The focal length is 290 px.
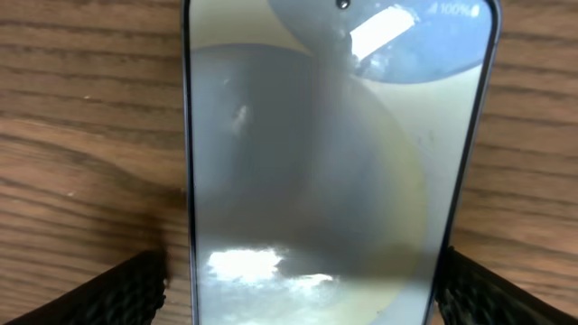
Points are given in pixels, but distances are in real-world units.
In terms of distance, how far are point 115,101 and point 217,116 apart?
30 millimetres

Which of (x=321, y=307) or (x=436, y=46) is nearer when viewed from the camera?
(x=436, y=46)

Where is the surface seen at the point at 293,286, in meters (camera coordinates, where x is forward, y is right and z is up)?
(0.097, 0.001, -0.041)

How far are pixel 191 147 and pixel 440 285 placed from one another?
85mm

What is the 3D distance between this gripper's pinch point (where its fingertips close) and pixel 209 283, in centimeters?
2.6

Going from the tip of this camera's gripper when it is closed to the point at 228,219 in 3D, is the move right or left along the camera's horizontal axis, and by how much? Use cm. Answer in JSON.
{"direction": "left", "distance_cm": 1.8}

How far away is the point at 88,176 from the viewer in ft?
0.290

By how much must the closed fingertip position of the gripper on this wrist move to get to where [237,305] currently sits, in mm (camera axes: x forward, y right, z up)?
(3, -17, -14)

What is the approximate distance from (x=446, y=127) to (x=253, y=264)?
0.071 metres

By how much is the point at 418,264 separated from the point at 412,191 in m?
0.026

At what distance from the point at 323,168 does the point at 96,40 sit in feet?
0.234

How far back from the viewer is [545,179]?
0.089 m

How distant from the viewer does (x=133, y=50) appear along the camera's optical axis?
0.258 feet

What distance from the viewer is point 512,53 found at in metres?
0.079

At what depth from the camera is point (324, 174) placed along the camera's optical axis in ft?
0.282

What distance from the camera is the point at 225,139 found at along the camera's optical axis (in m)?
0.084

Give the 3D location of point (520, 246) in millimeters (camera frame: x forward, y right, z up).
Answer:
(95, 76, -27)

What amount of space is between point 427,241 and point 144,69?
9.9cm

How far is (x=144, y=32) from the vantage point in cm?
7.8

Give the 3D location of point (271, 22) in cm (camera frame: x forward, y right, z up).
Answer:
(7.5, -0.5, 3.6)

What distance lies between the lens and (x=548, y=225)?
93mm

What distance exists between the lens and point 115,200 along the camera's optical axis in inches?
3.57

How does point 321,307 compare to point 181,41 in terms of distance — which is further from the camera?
point 321,307

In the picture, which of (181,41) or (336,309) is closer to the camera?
(181,41)
